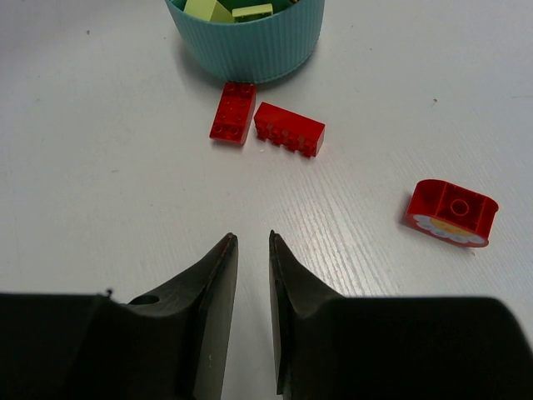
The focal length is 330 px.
(1) I want to know the distance between the gripper fingertips and the small green brick at (245, 14). Roughly is fine.
Solution: ~8 inches.
